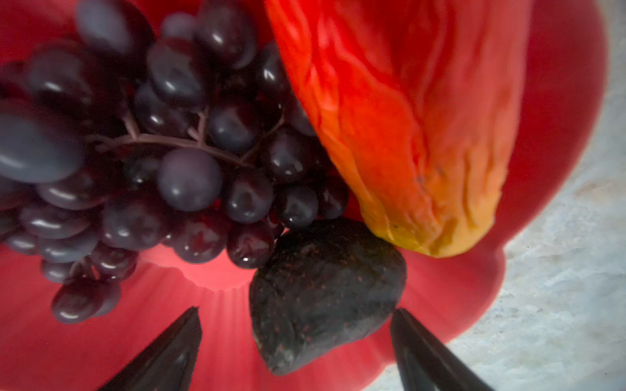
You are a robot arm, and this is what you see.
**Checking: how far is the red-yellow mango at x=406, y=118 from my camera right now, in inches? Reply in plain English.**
1.6 inches or so.

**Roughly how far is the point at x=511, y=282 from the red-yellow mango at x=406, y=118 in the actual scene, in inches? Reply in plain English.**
I get 9.0 inches.

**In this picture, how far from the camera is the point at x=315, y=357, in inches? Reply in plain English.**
Looks like 3.1 inches.

